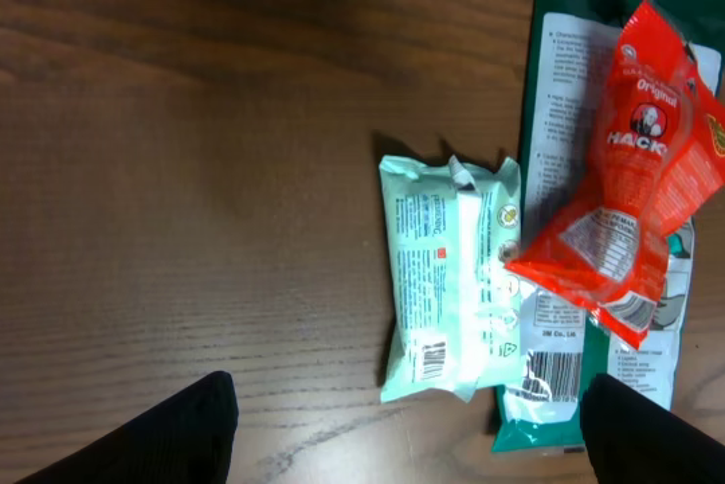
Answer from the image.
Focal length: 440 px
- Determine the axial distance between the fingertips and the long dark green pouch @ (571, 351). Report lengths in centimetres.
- about 13.8 cm
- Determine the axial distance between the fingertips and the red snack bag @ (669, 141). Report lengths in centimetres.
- about 14.1 cm
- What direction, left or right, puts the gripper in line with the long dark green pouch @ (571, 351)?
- right
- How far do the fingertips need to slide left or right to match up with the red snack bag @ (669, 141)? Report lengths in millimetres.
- right by 129 mm
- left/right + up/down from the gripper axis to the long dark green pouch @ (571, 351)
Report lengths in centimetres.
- right by 10.1 cm, then down by 10.3 cm
